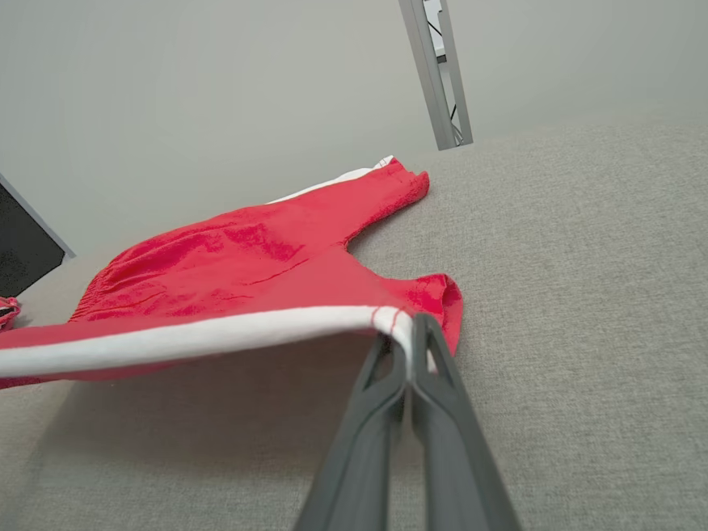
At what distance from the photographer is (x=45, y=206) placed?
3.391 ft

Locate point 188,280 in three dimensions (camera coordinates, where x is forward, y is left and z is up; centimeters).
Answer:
(32.7, 12.7, -1.2)

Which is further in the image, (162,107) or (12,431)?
(162,107)

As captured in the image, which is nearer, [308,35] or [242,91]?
[308,35]

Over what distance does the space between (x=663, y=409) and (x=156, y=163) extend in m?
0.96

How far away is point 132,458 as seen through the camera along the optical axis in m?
0.24

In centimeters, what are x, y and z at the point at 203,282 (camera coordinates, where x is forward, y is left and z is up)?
(31.7, 11.3, -1.3)

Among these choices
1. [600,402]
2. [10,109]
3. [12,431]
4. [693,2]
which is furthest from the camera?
[10,109]

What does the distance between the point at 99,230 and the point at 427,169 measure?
3.090 feet

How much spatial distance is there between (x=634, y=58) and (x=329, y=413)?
72.6 centimetres

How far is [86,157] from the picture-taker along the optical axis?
0.92 m

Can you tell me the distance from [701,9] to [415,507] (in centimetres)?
78.6

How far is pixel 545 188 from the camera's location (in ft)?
0.96

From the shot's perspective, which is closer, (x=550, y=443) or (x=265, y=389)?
(x=550, y=443)

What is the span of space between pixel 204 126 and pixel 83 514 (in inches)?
28.94

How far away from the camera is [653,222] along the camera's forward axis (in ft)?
0.72

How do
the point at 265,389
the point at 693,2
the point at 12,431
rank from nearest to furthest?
the point at 265,389, the point at 12,431, the point at 693,2

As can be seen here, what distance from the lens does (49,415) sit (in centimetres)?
30.7

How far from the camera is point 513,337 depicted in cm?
19.6

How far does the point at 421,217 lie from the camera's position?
1.057 feet

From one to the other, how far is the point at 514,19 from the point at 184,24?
1.773ft

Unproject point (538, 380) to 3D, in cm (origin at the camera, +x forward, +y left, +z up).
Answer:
(17.4, -8.5, -5.3)

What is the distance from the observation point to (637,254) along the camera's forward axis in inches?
8.14
